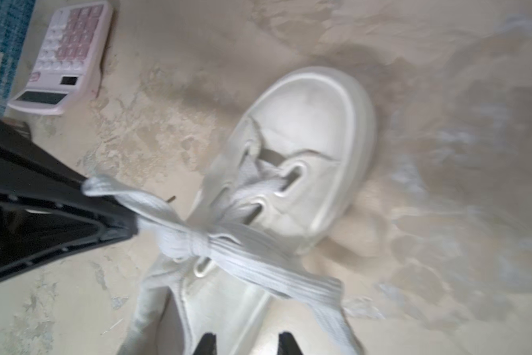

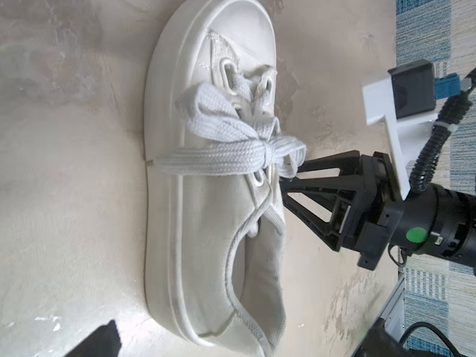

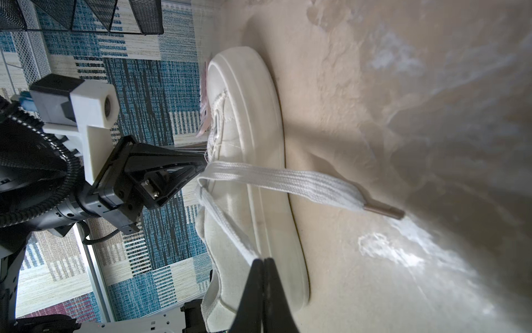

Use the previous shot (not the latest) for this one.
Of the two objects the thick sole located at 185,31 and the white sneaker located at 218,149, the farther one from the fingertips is the thick sole.
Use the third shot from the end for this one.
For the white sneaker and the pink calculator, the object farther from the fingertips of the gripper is the pink calculator.
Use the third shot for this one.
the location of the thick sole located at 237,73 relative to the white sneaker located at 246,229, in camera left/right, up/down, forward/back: 0.9 centimetres to the left, 12.2 centimetres up and 0.7 centimetres forward
